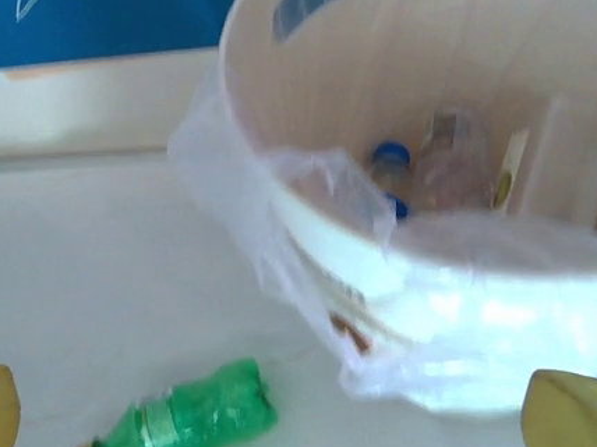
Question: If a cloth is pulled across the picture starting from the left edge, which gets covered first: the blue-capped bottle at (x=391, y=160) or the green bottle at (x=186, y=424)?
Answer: the green bottle

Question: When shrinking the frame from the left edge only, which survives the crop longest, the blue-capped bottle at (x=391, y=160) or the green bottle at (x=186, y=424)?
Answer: the blue-capped bottle

